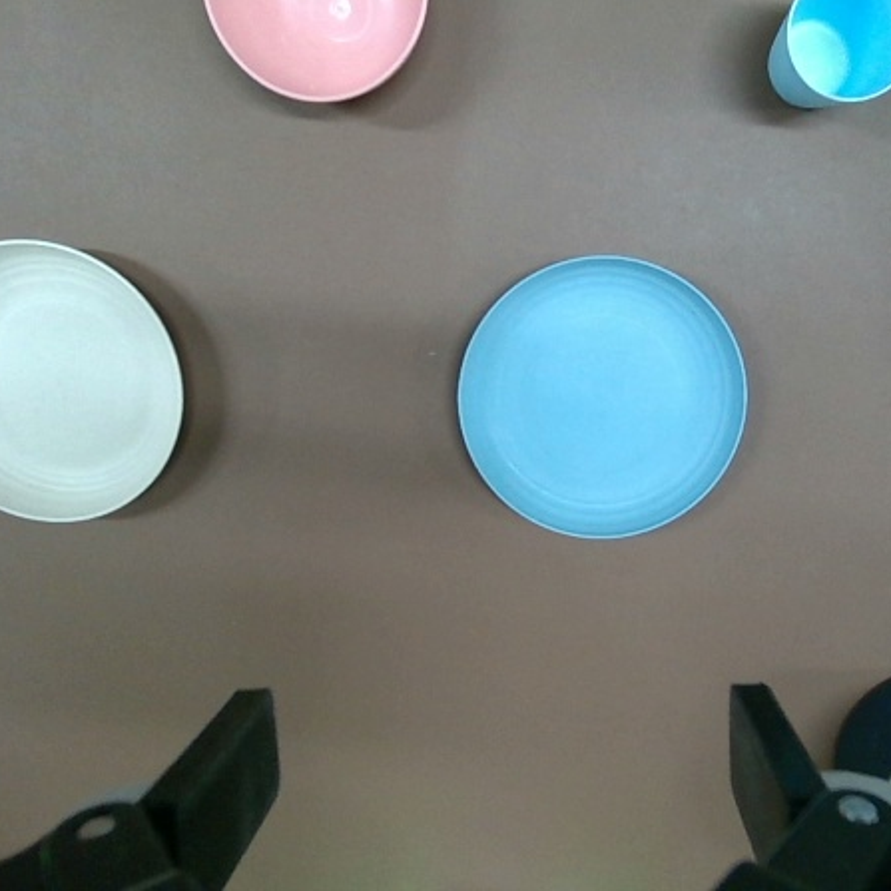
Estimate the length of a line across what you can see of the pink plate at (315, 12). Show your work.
Real size ≈ 12.8 cm
Edge pixels: (210, 17), (423, 17)
Size in the image = 423 - 210 = 213 px
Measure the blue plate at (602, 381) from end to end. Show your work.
Real size ≈ 20.4 cm
Edge pixels: (459, 396), (746, 396)
Size in the image = 746 - 459 = 287 px
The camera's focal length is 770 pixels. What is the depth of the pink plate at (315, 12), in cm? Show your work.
Distance from the camera = focal length · real size / size in the image = 770 · 12.8 / 213 = 46.3 cm
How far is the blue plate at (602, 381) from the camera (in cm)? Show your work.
Distance from the camera = focal length · real size / size in the image = 770 · 20.4 / 287 = 54.7 cm
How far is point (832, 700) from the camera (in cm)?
60.4
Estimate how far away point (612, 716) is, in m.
0.607
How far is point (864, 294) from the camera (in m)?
0.541
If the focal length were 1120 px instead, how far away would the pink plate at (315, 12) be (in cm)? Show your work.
Distance from the camera = focal length · real size / size in the image = 1120 · 12.8 / 213 = 67.3 cm
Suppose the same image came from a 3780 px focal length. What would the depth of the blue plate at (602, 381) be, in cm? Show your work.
Distance from the camera = focal length · real size / size in the image = 3780 · 20.4 / 287 = 268.7 cm
